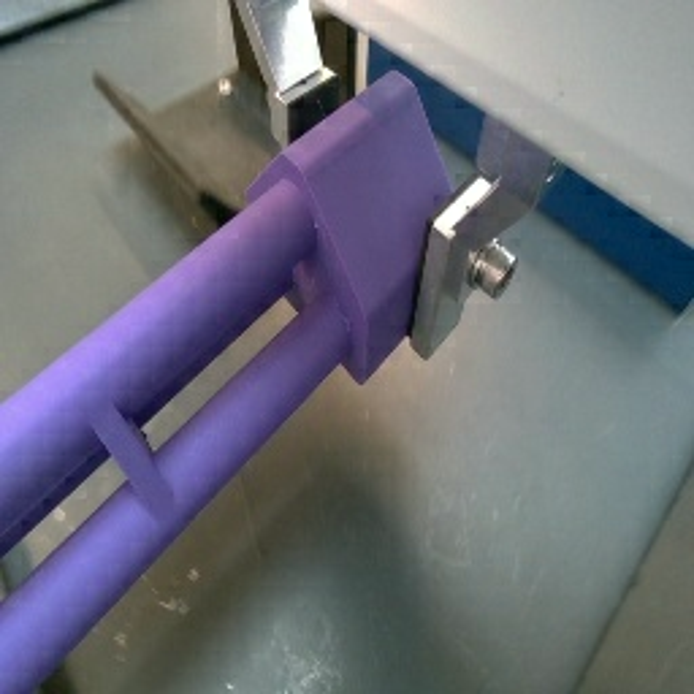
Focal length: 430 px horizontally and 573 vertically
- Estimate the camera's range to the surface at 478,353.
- Roughly 19.8 centimeters.
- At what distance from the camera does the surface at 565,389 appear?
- Approximately 18.8 centimeters.
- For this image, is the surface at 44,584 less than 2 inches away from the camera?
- no
